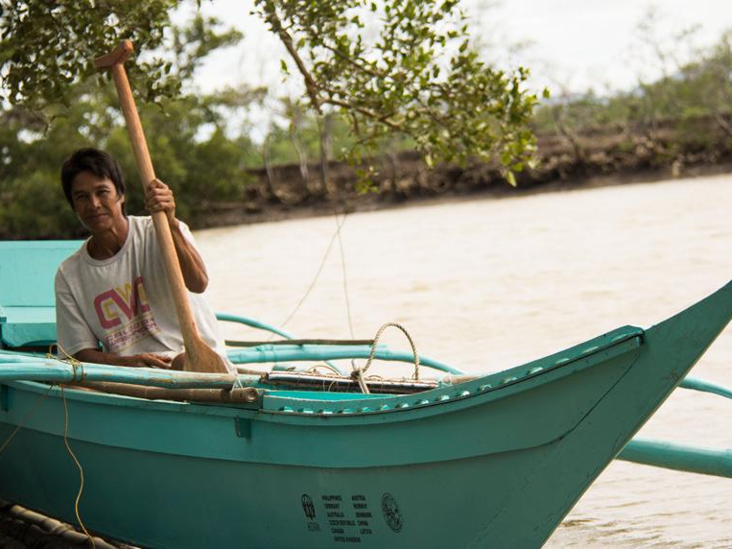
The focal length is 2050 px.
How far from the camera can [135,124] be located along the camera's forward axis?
7729 mm

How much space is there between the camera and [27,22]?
9435mm

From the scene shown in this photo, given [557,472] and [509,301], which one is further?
[509,301]

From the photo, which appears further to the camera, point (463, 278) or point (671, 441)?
point (463, 278)

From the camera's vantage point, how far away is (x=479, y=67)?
1084 centimetres

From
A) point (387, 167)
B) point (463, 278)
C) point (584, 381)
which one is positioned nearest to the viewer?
point (584, 381)

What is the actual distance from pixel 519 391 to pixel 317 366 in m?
2.96

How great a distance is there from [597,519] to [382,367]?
679cm

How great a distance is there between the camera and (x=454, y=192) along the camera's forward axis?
2326 inches

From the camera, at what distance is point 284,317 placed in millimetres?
25878

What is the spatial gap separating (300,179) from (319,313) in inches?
1604

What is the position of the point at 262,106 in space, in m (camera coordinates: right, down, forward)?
(-3.72, -6.04, 73.70)

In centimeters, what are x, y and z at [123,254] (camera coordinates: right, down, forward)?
(-87, -7, 735)

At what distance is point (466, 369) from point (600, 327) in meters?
3.98

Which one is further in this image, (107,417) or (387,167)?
(387,167)

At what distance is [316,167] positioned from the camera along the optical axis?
68.3 meters

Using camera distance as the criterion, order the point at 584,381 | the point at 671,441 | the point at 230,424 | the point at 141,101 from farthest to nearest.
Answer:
the point at 141,101
the point at 671,441
the point at 230,424
the point at 584,381

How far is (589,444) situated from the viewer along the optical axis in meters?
4.99

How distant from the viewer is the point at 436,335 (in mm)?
21295

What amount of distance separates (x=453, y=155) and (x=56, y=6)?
8.64 feet

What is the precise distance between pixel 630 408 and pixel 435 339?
16027mm

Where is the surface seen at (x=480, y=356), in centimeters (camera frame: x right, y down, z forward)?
(101, 73, 1822)

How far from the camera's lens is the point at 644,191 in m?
50.2
